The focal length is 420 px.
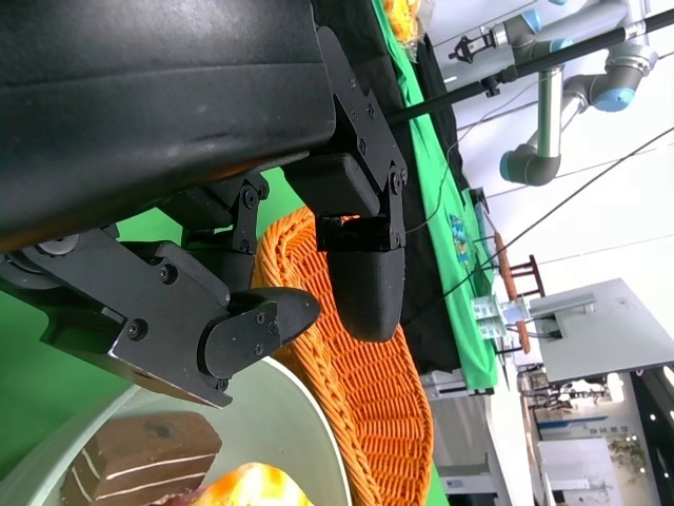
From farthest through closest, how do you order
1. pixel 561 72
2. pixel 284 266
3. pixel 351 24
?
1. pixel 561 72
2. pixel 351 24
3. pixel 284 266

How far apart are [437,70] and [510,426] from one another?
1.130 meters

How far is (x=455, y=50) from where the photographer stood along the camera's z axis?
50.62 inches

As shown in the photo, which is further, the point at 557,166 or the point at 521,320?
the point at 557,166

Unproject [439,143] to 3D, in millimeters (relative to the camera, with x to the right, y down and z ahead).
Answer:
(246, -284, 1067)

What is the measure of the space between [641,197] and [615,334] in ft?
2.574

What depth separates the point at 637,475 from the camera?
19.023 feet

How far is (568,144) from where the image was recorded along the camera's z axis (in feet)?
5.526

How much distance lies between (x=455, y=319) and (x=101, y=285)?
3.092ft

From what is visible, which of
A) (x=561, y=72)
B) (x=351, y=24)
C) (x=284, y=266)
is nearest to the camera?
(x=284, y=266)

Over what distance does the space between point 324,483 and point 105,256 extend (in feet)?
0.720

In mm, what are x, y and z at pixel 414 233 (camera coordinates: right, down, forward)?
(156, -46, 925)

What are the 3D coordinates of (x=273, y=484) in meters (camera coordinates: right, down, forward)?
(-0.035, 0.114, 0.203)

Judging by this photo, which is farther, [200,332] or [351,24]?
[351,24]

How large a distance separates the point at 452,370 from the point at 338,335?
2.126 feet

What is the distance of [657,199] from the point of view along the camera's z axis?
5.505 ft

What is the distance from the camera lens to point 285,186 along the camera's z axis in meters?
0.480

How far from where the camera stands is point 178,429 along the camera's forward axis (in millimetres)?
209

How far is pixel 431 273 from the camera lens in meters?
0.947

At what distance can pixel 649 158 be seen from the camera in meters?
1.621

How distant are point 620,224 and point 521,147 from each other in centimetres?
69.9

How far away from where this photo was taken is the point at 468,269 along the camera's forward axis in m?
1.047
